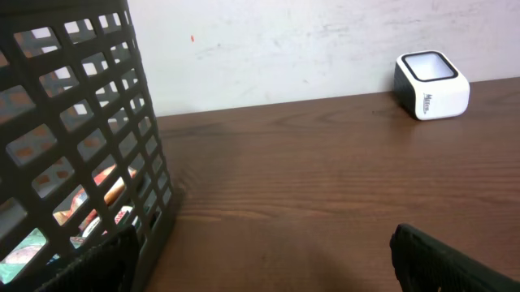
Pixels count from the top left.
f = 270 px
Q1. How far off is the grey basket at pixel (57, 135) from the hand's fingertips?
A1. 13.8 centimetres

